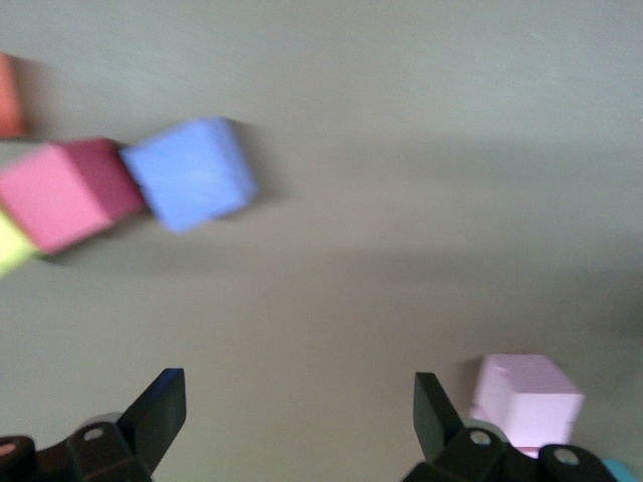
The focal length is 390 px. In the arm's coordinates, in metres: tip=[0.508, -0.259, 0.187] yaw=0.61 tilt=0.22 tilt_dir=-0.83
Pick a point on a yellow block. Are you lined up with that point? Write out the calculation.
Yellow block: pixel (16, 248)
Spot straight below the gripper: (306, 249)
Gap right in the picture ≈ -0.208 m
Gap up in the picture ≈ 0.026 m
Picture right, in the arm's axes = (cos(yaw), sin(yaw)) = (cos(0.61), sin(0.61)) = (0.820, 0.573)
Picture up, in the arm's axes = (-sin(yaw), cos(yaw)) = (-0.573, 0.820)
Move = gap right × picture right + gap up × picture up = -0.208 × (0.820, 0.573) + 0.026 × (-0.573, 0.820) = (-0.185, -0.098) m
New position = tip + move = (0.508, -0.259) + (-0.185, -0.098) = (0.323, -0.357) m
Distance to move = √((-0.185)² + (-0.098)²) = 0.209 m
Lined up (within 0.02 m)? 0.209 ≥ 0.02, so no
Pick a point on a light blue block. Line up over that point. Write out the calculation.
Light blue block: pixel (191, 171)
Spot straight below the gripper: (306, 249)
Gap right in the picture ≈ -0.076 m
Gap up in the picture ≈ 0.079 m
Picture right, in the arm's axes = (cos(yaw), sin(yaw)) = (cos(0.61), sin(0.61)) = (0.820, 0.573)
Picture up, in the arm's axes = (-sin(yaw), cos(yaw)) = (-0.573, 0.820)
Move = gap right × picture right + gap up × picture up = -0.076 × (0.820, 0.573) + 0.079 × (-0.573, 0.820) = (-0.108, 0.021) m
New position = tip + move = (0.508, -0.259) + (-0.108, 0.021) = (0.400, -0.238) m
Distance to move = √((-0.108)² + 0.021²) = 0.110 m
Lined up to begin with (within 0.02 m)? 0.110 ≥ 0.02, so no
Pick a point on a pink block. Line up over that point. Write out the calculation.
Pink block: pixel (65, 191)
Spot straight below the gripper: (306, 249)
Gap right in the picture ≈ -0.165 m
Gap up in the picture ≈ 0.066 m
Picture right, in the arm's axes = (cos(yaw), sin(yaw)) = (cos(0.61), sin(0.61)) = (0.820, 0.573)
Picture up, in the arm's axes = (-sin(yaw), cos(yaw)) = (-0.573, 0.820)
Move = gap right × picture right + gap up × picture up = -0.165 × (0.820, 0.573) + 0.066 × (-0.573, 0.820) = (-0.173, -0.040) m
New position = tip + move = (0.508, -0.259) + (-0.173, -0.040) = (0.335, -0.299) m
Distance to move = √((-0.173)² + (-0.040)²) = 0.178 m
Lined up to begin with (within 0.02 m)? 0.178 ≥ 0.02, so no
